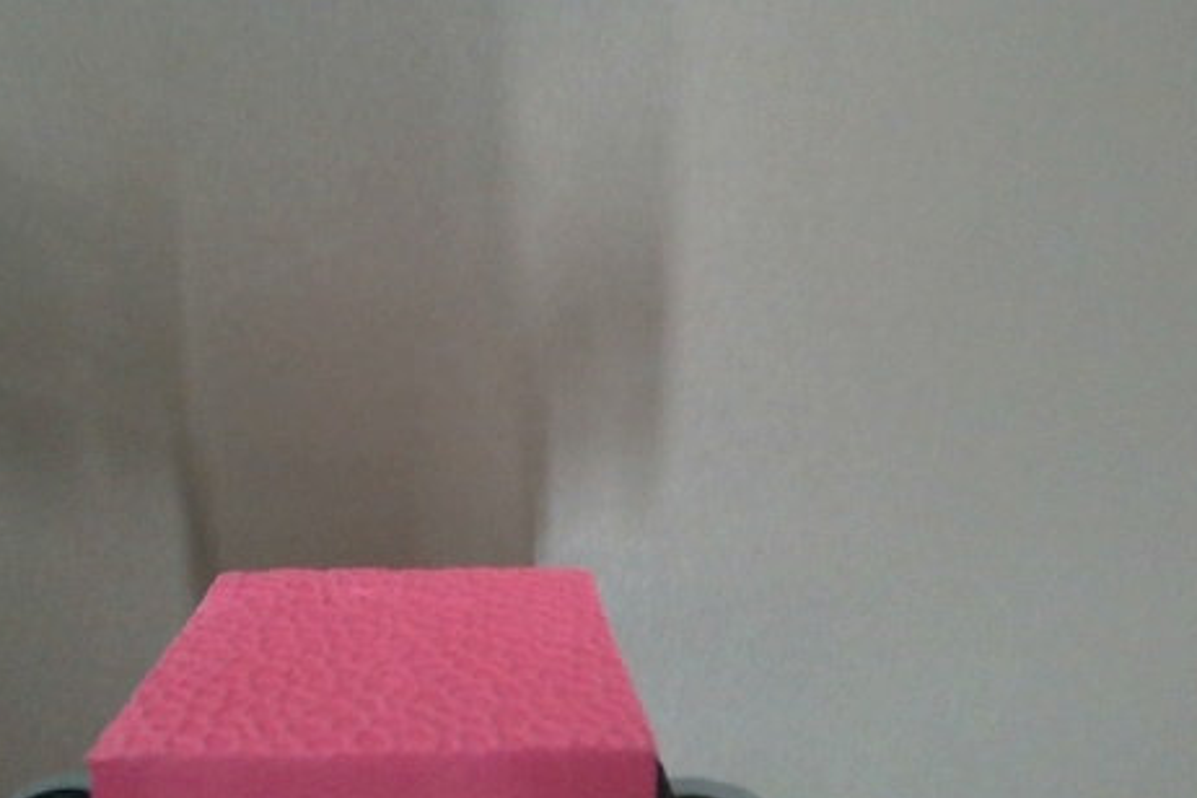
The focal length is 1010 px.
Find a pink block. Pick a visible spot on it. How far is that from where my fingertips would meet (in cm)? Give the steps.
Where the fingertips would meet: pixel (401, 758), depth ~ 16.4 cm
Pink block: pixel (379, 775), depth ~ 10.8 cm
Ahead = object depth - fingertip depth = 10.8 - 16.4 = -5.6 cm
Right of the fingertips ~ 0.1 cm
Down from the fingertips ~ -1.9 cm
Distance = sqrt(ahead**2 + right**2 + down**2) = sqrt((-5.6)**2 + 0.1**2 + (-1.9)**2) = 5.9 cm
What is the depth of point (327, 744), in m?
0.11
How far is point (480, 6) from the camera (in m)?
0.18
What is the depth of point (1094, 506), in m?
0.20
